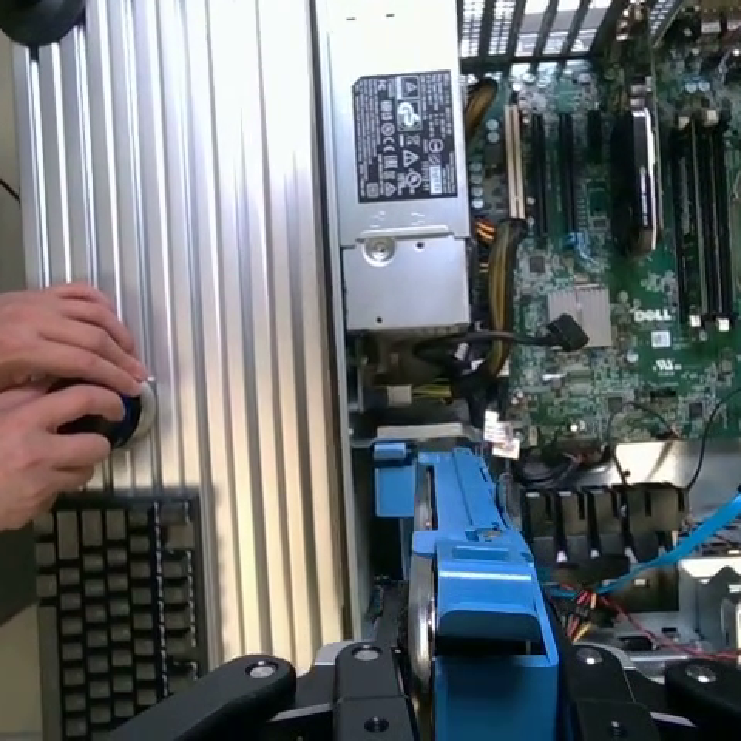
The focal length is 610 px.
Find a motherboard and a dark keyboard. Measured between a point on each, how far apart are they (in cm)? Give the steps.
Motherboard: at (713, 196), depth: about 43.9 cm
Dark keyboard: at (116, 559), depth: about 45.4 cm
Difference in the image plane: about 51.8 cm
Depth difference = 45.4 - 43.9 = 1.5 cm
Distance = sqrt(difference in the image plane^2 + depth difference^2) = sqrt(51.8^2 + 1.5^2) = 51.8 cm
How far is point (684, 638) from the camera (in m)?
0.36
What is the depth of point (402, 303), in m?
0.31
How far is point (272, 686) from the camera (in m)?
0.10
